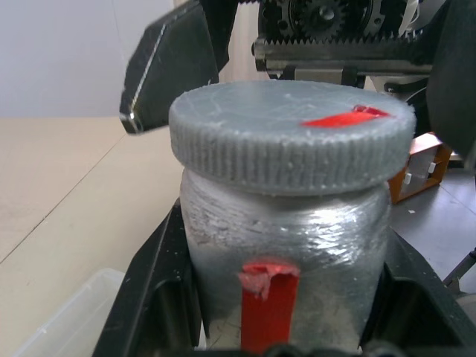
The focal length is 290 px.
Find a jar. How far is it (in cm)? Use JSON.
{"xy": [328, 219], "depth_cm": 5.3}
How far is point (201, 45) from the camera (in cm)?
9.5
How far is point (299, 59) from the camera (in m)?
0.107
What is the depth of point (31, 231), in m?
0.332
